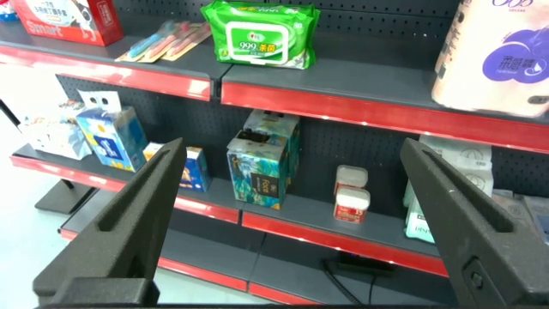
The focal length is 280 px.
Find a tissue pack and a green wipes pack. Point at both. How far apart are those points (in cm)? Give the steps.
Tissue pack: at (111, 129), depth ≈ 75.3 cm
Green wipes pack: at (262, 31), depth ≈ 49.7 cm
Offset in the image plane ≈ 44.1 cm
Depth offset = 75.3 - 49.7 = 25.6 cm
Total distance = sqrt(offset in the image plane^2 + depth offset^2) = sqrt(44.1^2 + 25.6^2) = 51.0 cm
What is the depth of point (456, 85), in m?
0.420
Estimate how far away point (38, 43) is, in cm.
63.3
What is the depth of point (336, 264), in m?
1.012
